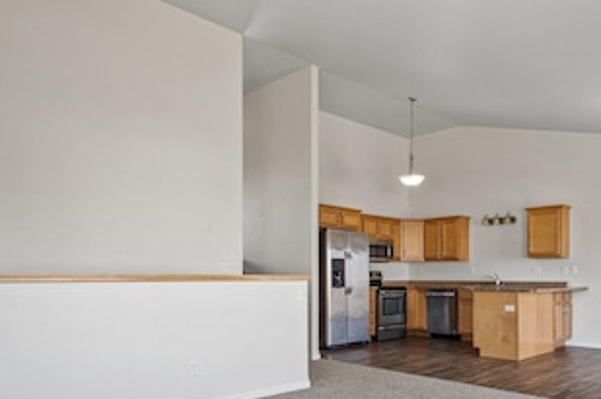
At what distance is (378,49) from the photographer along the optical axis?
5364 millimetres

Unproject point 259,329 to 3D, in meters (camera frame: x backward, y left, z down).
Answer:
(-4.39, 0.33, 1.10)

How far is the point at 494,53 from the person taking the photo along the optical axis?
4.72m

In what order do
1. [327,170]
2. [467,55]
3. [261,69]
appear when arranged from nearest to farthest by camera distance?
[467,55] → [261,69] → [327,170]

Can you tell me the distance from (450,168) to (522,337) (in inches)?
144

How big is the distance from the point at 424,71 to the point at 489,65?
0.79 metres

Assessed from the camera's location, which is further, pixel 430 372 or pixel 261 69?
pixel 261 69

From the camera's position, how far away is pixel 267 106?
23.6 feet

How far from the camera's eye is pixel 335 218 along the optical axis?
27.1 feet

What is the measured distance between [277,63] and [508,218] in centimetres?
428

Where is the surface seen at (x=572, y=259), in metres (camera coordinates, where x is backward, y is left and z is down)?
(-7.34, -3.95, 0.88)

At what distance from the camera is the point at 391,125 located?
895 cm

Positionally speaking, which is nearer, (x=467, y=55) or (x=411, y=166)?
(x=467, y=55)

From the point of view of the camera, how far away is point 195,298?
4052 mm

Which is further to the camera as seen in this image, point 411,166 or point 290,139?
point 411,166

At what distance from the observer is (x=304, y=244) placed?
6.36 metres

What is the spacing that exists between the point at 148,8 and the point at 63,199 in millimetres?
1867

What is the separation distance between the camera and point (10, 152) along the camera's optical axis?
4.21m

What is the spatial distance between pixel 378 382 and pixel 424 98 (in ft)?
12.5

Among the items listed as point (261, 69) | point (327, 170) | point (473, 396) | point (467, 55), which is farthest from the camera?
point (327, 170)

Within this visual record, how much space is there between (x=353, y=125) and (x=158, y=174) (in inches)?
180

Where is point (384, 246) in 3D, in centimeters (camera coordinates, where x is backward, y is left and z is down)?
(-890, -145, 82)

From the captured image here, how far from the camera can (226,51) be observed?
5.58m
